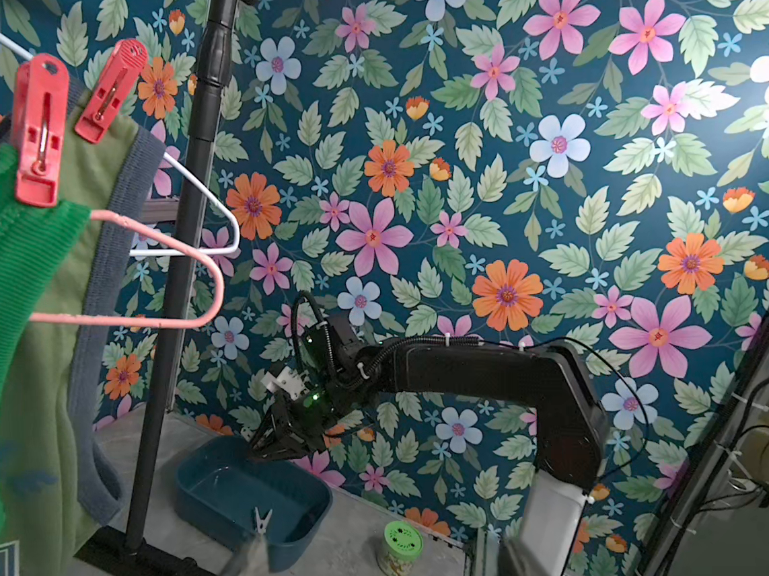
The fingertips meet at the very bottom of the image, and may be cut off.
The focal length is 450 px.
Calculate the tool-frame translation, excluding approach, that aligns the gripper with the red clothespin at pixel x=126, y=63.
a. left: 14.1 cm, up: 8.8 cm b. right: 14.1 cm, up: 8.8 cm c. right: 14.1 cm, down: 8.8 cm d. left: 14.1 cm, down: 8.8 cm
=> a
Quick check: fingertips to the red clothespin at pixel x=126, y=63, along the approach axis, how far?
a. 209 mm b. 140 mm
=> a
